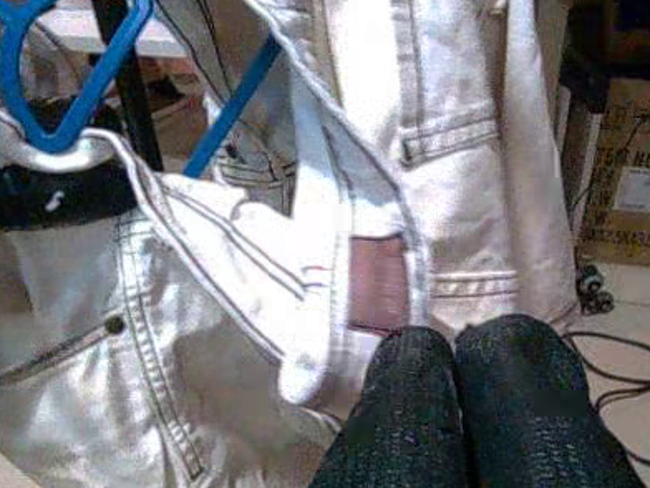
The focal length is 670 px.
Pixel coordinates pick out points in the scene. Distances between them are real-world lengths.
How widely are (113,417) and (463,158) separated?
221mm

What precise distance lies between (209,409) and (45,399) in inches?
3.23

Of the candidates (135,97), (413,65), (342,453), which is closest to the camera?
(342,453)

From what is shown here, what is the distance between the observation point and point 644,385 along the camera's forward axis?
1059 mm

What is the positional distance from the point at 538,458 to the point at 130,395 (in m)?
0.32

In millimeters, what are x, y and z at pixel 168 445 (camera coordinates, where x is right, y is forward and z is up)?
(-83, 362, -108)

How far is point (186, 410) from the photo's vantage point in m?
0.36

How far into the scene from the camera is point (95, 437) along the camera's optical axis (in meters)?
0.36

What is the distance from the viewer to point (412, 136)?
279 millimetres

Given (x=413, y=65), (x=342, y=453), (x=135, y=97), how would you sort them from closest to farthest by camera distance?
(x=342, y=453)
(x=413, y=65)
(x=135, y=97)

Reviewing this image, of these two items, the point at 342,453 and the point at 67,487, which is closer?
the point at 342,453

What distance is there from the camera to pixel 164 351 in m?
0.35

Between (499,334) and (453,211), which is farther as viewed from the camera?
(453,211)

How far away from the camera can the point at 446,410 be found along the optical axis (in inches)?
2.66

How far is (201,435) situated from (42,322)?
100 mm

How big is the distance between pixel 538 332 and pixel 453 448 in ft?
0.09

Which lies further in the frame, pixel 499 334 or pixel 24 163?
pixel 24 163

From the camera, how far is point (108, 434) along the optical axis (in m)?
0.36

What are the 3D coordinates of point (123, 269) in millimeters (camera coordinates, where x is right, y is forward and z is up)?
(-97, 337, -13)

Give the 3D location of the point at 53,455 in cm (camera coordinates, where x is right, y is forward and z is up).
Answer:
(-14.3, 36.8, -11.3)

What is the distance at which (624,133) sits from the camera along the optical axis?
1163mm

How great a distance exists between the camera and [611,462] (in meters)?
0.06
